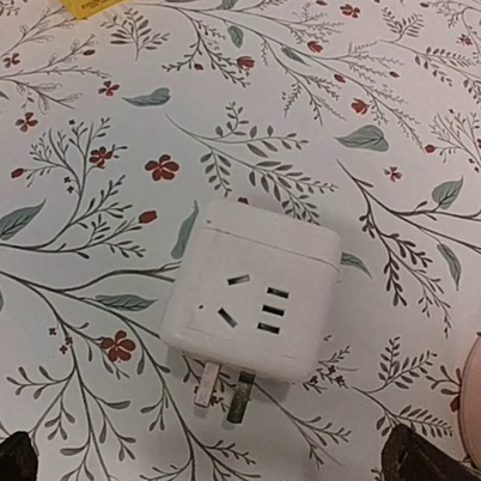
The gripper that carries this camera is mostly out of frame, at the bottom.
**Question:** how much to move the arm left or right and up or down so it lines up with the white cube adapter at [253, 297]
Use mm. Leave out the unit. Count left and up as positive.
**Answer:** (-15, 14)

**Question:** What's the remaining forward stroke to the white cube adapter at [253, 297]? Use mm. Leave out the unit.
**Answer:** 55

